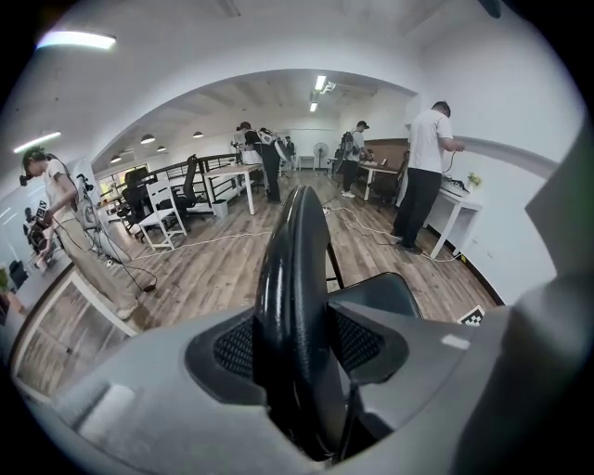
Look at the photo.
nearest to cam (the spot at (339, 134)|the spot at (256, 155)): spot at (256, 155)
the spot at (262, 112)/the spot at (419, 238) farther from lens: spot at (262, 112)
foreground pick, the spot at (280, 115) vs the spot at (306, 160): spot at (280, 115)
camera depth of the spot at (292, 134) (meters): 4.8
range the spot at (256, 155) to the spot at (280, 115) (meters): 3.6
